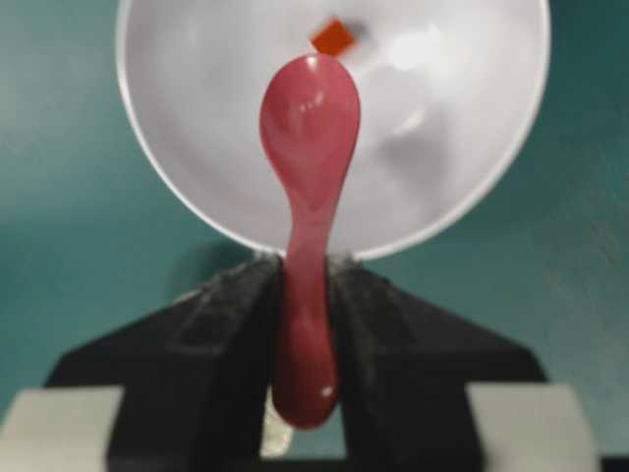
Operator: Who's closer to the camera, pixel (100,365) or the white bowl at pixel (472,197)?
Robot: pixel (100,365)
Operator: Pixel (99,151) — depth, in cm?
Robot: 32
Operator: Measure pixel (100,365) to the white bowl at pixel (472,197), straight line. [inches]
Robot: 7
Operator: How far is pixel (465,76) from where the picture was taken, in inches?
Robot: 10
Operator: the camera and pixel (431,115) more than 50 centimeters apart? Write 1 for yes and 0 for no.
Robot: 0
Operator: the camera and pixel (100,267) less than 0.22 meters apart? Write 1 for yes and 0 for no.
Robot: 0
